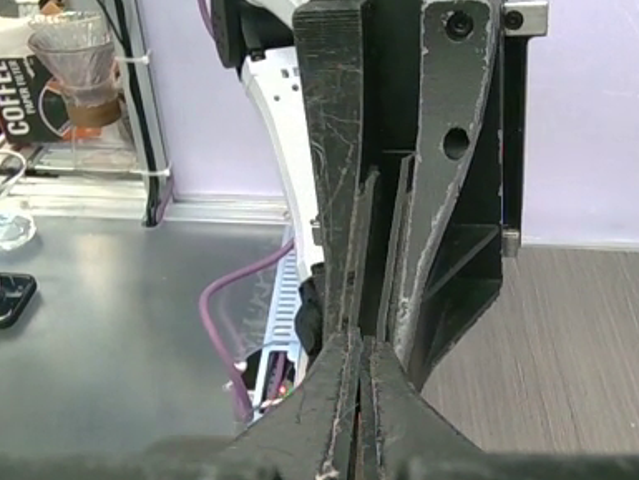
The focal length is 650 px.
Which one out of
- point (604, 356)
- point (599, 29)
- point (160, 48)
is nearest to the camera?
point (604, 356)

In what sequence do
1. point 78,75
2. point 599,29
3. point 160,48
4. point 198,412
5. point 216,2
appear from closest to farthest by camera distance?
point 216,2
point 198,412
point 599,29
point 160,48
point 78,75

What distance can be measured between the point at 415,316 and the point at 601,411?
50.1 cm

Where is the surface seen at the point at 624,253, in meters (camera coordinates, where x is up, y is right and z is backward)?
(-0.016, 0.380, -0.781)

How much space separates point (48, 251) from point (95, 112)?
8.84 inches

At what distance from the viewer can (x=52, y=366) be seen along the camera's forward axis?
0.652 meters

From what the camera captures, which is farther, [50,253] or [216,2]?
[50,253]

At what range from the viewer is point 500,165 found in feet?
0.671

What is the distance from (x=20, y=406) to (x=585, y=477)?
66.4 cm

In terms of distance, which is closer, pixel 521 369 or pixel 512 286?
pixel 521 369

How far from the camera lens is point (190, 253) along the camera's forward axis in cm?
79.3

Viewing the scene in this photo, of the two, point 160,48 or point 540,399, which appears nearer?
point 540,399

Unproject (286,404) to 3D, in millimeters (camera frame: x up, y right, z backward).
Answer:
(-26, -5, -100)

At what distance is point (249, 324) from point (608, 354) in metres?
0.377

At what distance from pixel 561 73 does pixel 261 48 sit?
375 mm

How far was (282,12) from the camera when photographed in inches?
18.92

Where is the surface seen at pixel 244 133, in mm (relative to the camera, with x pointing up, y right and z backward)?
(130, -91, -821)

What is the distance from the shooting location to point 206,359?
65.6 cm

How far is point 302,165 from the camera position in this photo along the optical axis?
1.769 feet

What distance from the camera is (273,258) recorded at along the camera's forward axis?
2.525 ft

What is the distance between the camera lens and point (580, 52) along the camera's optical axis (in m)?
0.715

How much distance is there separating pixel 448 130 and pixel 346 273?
1.95 inches

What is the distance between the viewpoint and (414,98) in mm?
192
